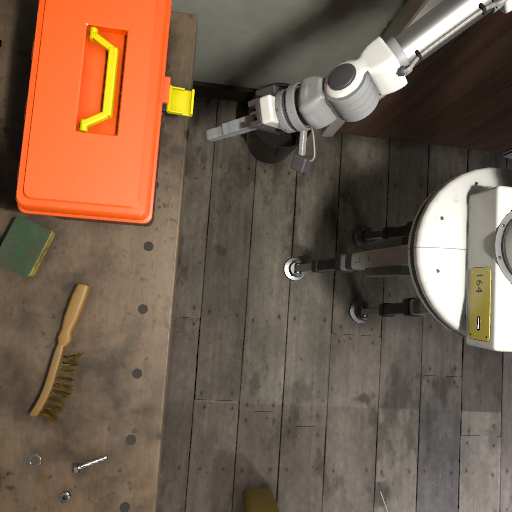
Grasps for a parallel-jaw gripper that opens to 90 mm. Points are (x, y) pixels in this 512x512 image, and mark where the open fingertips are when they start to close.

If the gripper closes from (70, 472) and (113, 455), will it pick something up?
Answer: Yes

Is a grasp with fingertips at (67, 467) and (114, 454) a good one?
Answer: Yes

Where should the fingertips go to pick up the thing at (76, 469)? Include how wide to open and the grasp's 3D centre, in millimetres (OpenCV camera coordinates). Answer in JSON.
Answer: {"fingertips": [[82, 447], [96, 477]], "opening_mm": 60, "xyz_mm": [-301, 374, 759]}

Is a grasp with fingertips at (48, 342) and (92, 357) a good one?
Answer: Yes

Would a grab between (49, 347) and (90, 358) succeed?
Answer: Yes

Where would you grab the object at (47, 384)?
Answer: [[53, 344], [88, 354]]

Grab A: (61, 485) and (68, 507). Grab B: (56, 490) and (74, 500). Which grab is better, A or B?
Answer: B

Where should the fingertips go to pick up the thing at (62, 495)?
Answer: [[54, 490], [75, 502]]

